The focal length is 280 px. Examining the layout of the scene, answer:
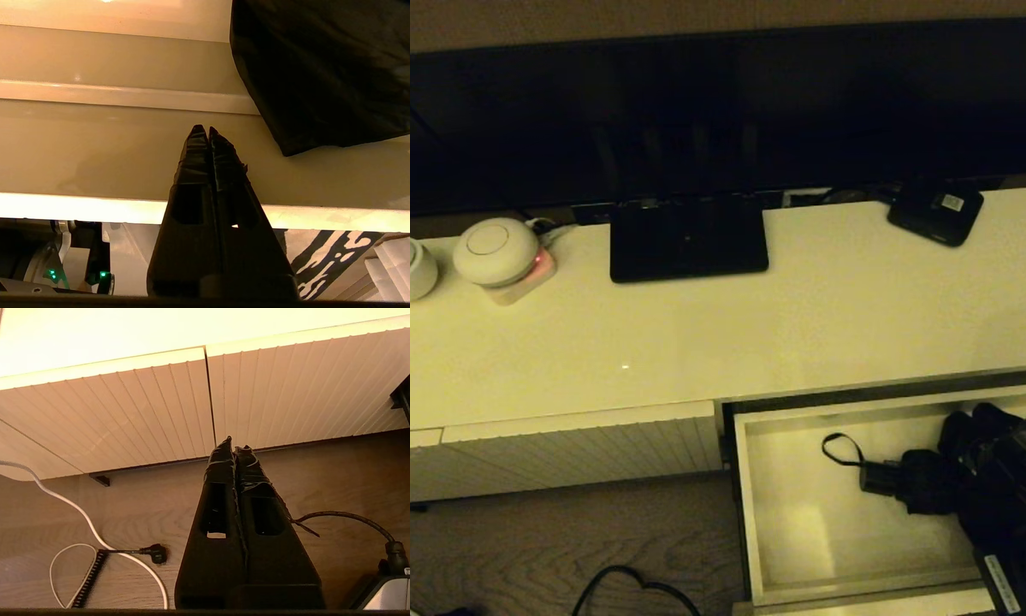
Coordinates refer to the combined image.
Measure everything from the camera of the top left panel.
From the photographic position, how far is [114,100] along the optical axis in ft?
0.563

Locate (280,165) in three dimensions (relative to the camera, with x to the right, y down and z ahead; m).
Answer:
(0.044, 0.007, 0.167)

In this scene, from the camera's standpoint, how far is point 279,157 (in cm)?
17.2

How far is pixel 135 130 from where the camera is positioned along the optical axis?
0.547ft

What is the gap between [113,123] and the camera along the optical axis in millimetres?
167

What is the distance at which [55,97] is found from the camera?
0.166 m

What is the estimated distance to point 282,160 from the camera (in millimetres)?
170

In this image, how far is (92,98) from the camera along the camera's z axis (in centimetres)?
17.0

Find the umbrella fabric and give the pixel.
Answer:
(333, 73)

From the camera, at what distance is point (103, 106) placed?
17.2cm

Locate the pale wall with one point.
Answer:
(34,141)
